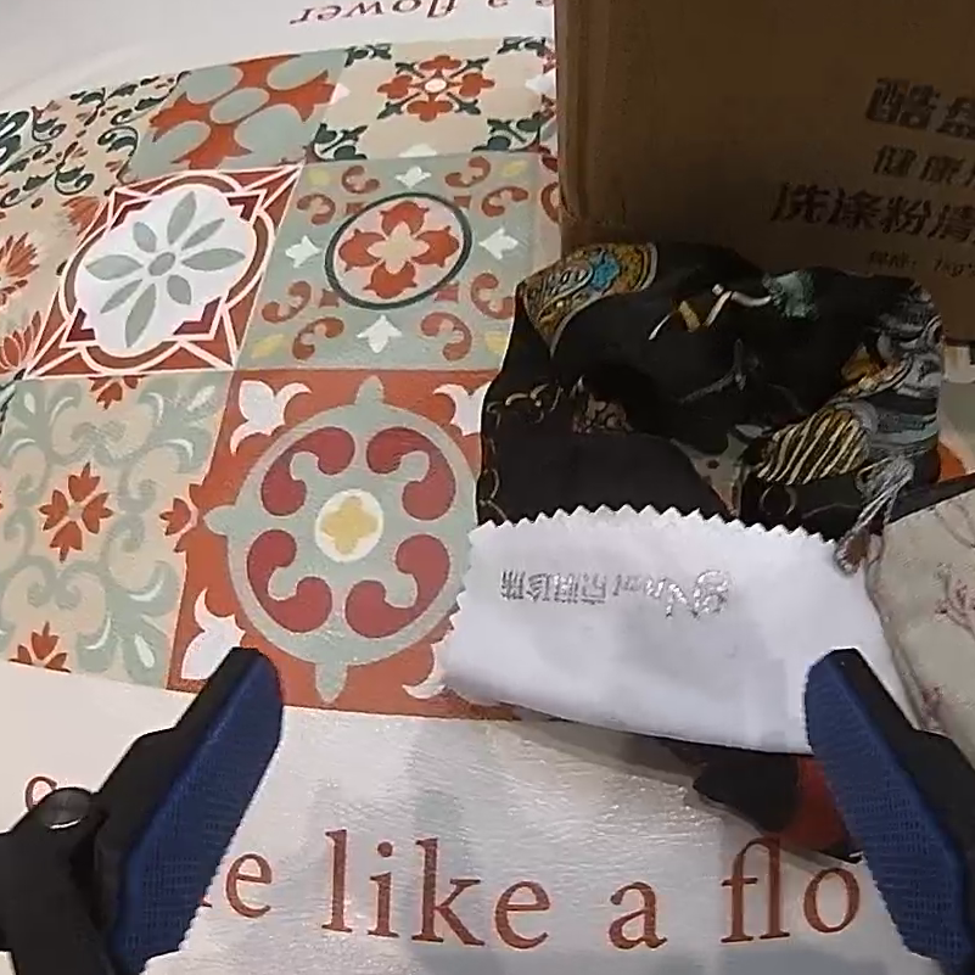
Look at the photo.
Sweeping your eyes across from the left edge, would the white cleaning cloth seen at (643, 620) be seen before or after the midpoint? Answer: after
If this photo were cropped to just its left half, would most of the cardboard box seen at (866, 21) survive the crop? Answer: no
